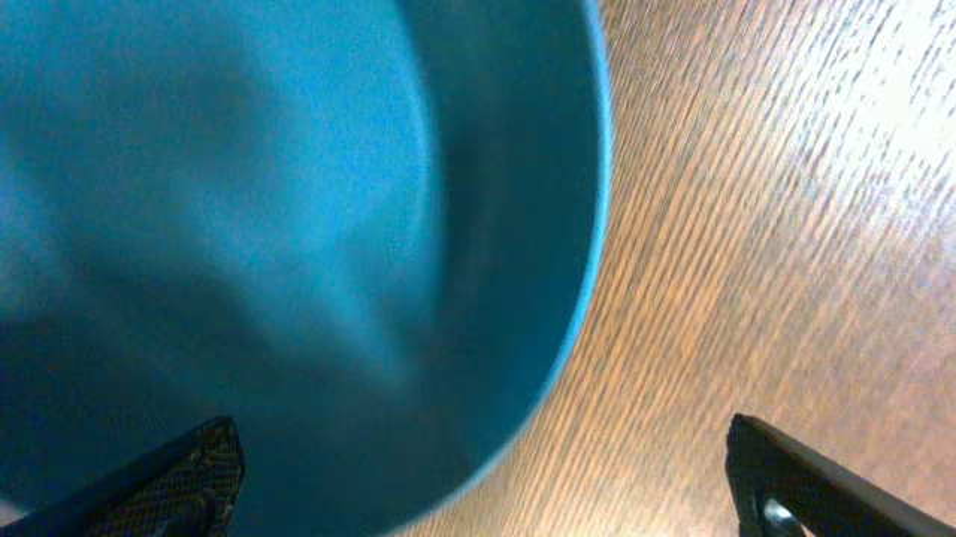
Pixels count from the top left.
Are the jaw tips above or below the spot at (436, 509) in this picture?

above

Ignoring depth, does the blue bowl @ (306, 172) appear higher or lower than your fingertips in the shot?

higher

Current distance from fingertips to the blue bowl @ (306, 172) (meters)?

0.087 m

